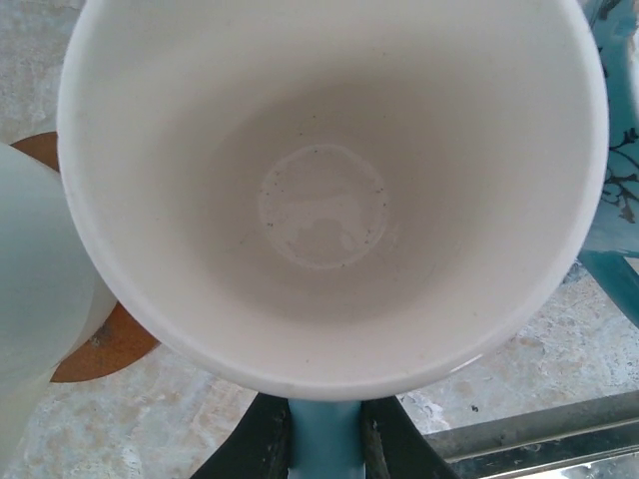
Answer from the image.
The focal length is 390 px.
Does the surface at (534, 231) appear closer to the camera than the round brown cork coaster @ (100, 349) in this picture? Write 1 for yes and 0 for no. 1
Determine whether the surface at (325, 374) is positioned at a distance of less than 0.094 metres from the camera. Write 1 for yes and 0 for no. 1
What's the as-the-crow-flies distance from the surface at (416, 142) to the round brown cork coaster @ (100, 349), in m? ~0.153 metres
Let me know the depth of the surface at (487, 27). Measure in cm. 7.1 centimetres from the camera.
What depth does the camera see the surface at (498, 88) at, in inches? Approximately 3.0 inches.
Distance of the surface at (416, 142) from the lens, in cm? Maybe 11.0 centimetres.
